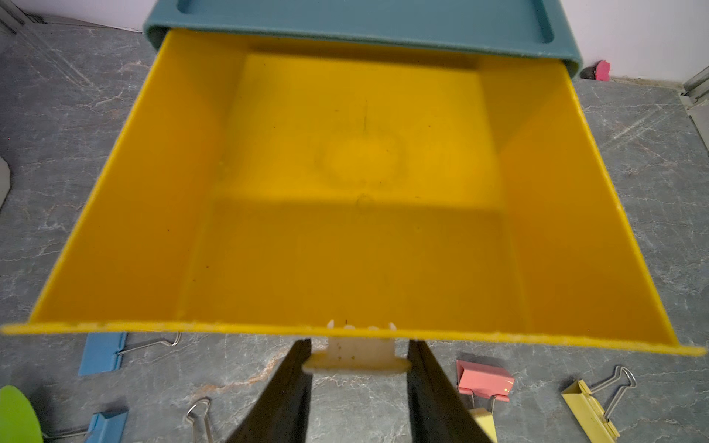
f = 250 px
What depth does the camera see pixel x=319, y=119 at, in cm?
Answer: 15.3 centimeters
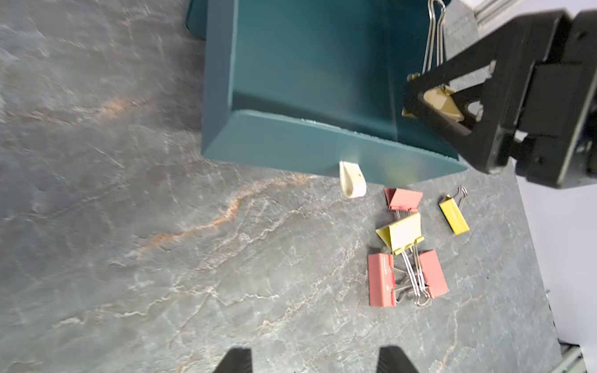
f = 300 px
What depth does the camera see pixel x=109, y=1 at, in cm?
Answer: 25.2 centimeters
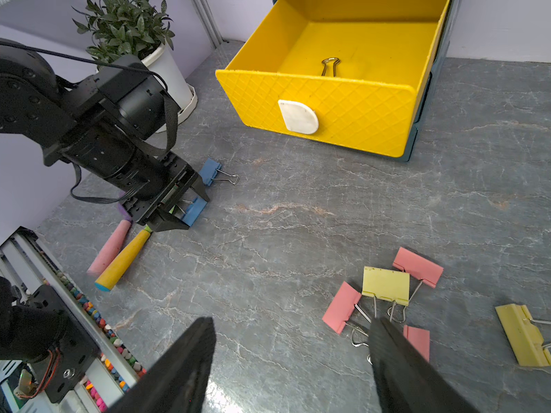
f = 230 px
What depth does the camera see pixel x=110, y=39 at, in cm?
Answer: 47.3 centimeters
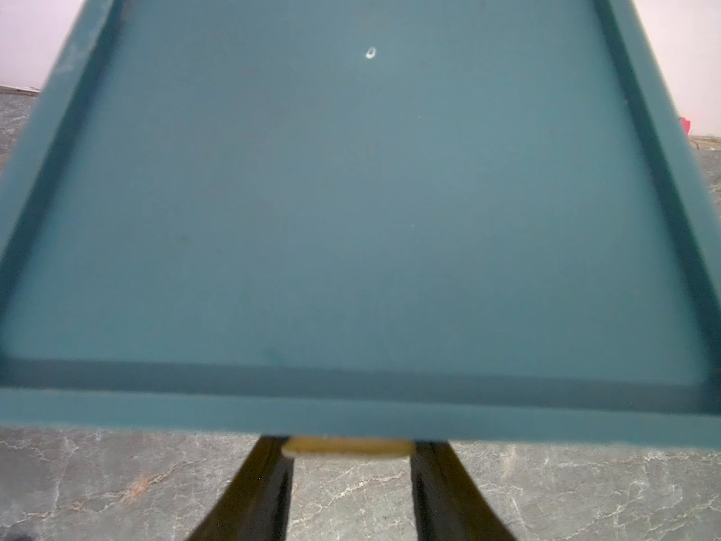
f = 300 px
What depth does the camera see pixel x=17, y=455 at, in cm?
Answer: 23.7 centimeters
